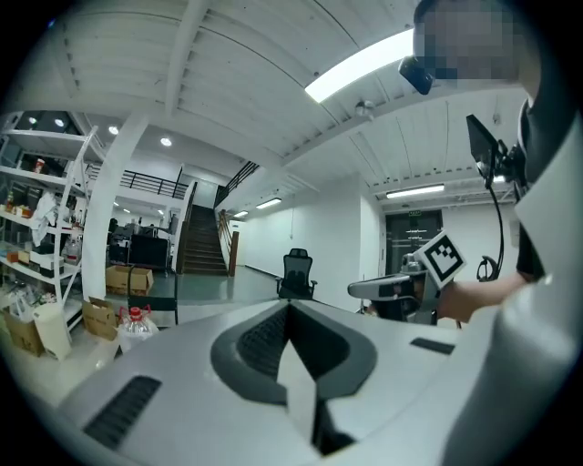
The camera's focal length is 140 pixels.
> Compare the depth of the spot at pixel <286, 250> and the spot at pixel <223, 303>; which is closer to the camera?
the spot at pixel <223, 303>
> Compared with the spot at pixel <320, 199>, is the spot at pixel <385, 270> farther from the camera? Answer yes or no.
yes
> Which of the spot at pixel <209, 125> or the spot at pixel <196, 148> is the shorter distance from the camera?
the spot at pixel <209, 125>
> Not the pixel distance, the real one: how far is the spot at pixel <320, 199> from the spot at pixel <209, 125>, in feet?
8.9ft
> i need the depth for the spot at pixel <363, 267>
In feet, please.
8.1ft
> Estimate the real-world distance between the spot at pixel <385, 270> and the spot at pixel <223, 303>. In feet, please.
15.8ft
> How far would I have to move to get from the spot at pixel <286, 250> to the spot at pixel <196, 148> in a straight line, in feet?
21.6ft
